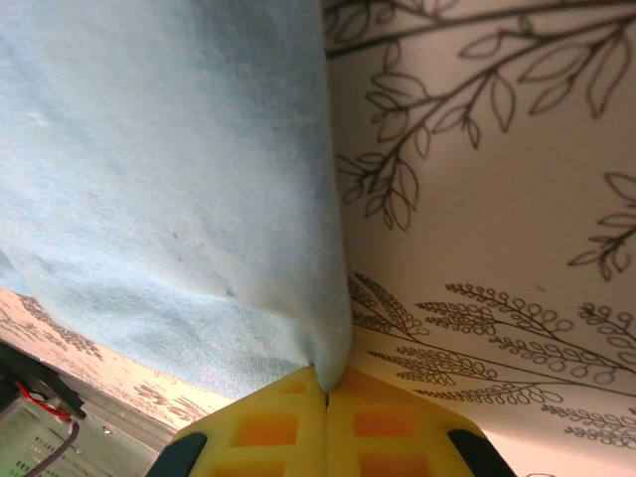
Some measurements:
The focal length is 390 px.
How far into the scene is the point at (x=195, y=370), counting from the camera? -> 12.3 cm
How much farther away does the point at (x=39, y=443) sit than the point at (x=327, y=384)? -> 53.7 cm
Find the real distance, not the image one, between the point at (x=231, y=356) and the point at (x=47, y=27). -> 8.3 cm
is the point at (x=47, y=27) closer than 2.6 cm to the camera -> no
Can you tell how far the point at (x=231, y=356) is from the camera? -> 10.8 cm
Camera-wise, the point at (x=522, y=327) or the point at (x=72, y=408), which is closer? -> the point at (x=522, y=327)
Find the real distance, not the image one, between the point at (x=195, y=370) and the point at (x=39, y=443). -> 70.3 cm
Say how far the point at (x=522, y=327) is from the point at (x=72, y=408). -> 39.4 cm
